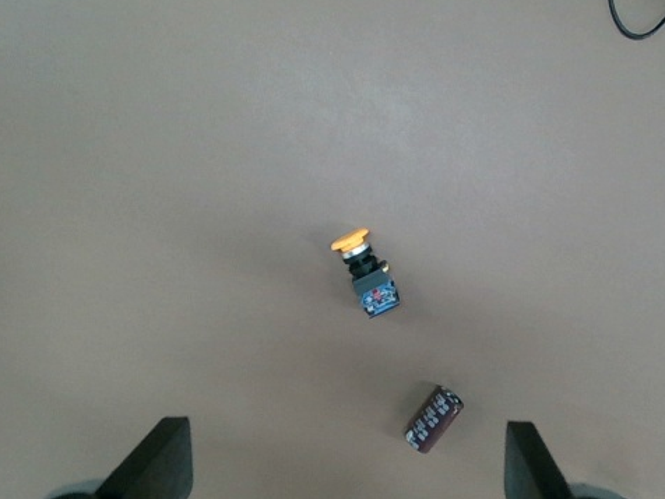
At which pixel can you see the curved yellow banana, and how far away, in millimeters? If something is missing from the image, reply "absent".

absent

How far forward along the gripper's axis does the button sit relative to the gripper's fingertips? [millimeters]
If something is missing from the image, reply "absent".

347

